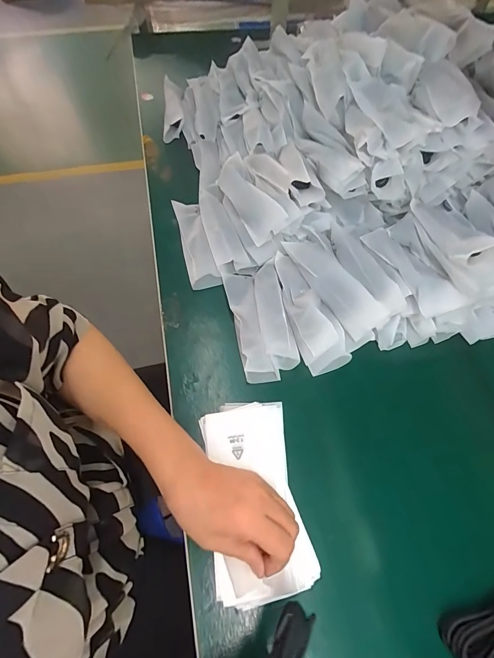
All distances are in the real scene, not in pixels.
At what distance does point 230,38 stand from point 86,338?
769 mm

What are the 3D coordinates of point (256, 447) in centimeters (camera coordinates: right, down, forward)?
(1.1, 12.8, 37.2)

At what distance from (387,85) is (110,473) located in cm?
64.3

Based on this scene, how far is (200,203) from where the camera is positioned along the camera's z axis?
20.89 inches

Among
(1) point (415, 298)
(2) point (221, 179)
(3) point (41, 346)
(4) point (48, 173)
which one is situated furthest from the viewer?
(4) point (48, 173)

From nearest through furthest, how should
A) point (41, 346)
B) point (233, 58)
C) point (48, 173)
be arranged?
1. point (41, 346)
2. point (233, 58)
3. point (48, 173)

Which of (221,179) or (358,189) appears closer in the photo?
(358,189)

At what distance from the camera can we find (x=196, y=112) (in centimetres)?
58.3

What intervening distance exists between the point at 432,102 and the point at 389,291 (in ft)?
0.841

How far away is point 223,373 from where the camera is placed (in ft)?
1.398

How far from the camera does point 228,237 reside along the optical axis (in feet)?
1.602

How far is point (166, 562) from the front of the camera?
48.4 cm

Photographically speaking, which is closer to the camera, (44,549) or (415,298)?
(44,549)

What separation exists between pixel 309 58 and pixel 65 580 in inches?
27.79

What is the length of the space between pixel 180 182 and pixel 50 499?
49.9 centimetres

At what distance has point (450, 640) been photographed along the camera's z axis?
0.305 metres

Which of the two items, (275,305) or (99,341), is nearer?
(99,341)

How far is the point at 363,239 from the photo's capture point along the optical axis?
0.480 metres

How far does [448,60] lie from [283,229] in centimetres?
33.0

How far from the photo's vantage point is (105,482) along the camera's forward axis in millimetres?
378

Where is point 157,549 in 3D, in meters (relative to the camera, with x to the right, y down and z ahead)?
(-0.126, 0.312, 0.487)

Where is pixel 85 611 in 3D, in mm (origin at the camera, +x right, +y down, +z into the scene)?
(-123, 215, 262)

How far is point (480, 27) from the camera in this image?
474 millimetres
